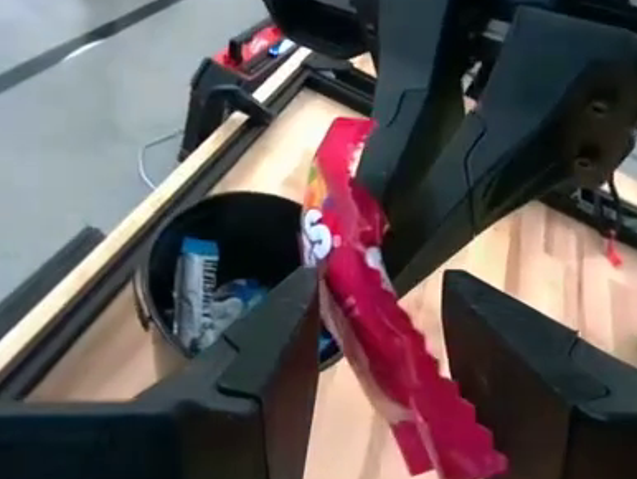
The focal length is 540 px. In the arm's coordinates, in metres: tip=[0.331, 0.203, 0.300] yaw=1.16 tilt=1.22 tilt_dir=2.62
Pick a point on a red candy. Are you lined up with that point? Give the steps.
Red candy: at (446, 443)
Where the gripper would land, going straight down: (384, 291)
Offset right in the image ≈ 0.006 m
Offset up in the image ≈ -0.033 m
Image right, in the arm's axes = (cos(yaw), sin(yaw)) = (cos(1.16), sin(1.16)) = (0.399, 0.917)
Image up, in the arm's axes = (-sin(yaw), cos(yaw)) = (-0.917, 0.399)
Move = offset right * image right + offset up * image up = 0.006 * (0.399, 0.917) + (-0.033) * (-0.917, 0.399) = (0.033, -0.008) m
Goal = tip + move = (0.331, 0.203) + (0.033, -0.008) = (0.364, 0.195) m
Length of the move = sqrt(0.033^2 + (-0.008)^2) = 0.034 m
Lined up (within 0.02 m)? 0.034 >= 0.02, so no
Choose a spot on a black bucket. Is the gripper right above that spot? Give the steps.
Black bucket: at (240, 218)
Where the gripper would land, going straight down: (384, 291)
Offset right in the image ≈ -0.025 m
Offset up in the image ≈ 0.219 m
Image right, in the arm's axes = (cos(yaw), sin(yaw)) = (cos(1.16), sin(1.16)) = (0.399, 0.917)
Image up, in the arm's axes = (-sin(yaw), cos(yaw)) = (-0.917, 0.399)
Move = offset right * image right + offset up * image up = -0.025 * (0.399, 0.917) + 0.219 * (-0.917, 0.399) = (-0.211, 0.064) m
Goal = tip + move = (0.331, 0.203) + (-0.211, 0.064) = (0.120, 0.267) m
Length of the move = sqrt((-0.211)^2 + 0.064^2) = 0.220 m
Lined up (within 0.02 m)? 0.220 >= 0.02, so no
